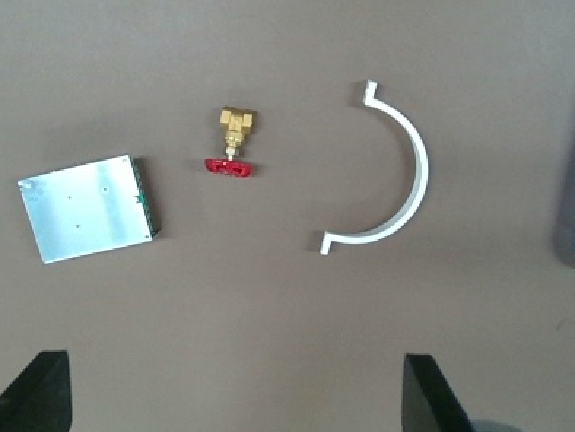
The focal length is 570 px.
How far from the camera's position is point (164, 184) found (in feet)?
2.118

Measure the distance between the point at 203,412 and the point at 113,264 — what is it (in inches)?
8.51

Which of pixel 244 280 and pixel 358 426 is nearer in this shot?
pixel 244 280

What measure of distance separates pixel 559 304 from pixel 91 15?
630 millimetres

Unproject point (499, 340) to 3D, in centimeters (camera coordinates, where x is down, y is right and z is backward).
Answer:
(14.7, 25.2, -69.1)

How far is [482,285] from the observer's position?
67.4cm

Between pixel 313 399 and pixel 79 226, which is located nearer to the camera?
pixel 79 226

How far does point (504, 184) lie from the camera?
2.112 ft

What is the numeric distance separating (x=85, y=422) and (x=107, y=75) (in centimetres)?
43.3

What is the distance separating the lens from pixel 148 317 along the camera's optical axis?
0.687 metres

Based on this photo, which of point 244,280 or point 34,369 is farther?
point 244,280

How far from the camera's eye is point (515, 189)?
0.645 m

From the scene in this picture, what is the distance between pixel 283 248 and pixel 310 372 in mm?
160

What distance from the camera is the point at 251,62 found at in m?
0.611

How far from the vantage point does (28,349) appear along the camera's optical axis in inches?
27.49

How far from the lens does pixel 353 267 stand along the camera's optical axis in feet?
2.194

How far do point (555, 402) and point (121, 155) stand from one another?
1.955 feet

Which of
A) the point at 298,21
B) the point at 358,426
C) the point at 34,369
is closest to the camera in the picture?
the point at 34,369

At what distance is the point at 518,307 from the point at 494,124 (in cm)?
21.9

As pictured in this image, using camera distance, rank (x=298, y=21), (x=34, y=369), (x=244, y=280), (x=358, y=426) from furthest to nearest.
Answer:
(x=358, y=426)
(x=244, y=280)
(x=298, y=21)
(x=34, y=369)

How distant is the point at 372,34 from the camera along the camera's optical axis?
60.3 centimetres

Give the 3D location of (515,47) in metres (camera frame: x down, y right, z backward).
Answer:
(-0.183, 0.248, -0.605)

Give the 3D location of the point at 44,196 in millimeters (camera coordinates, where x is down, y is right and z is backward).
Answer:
(-22, -268, -615)
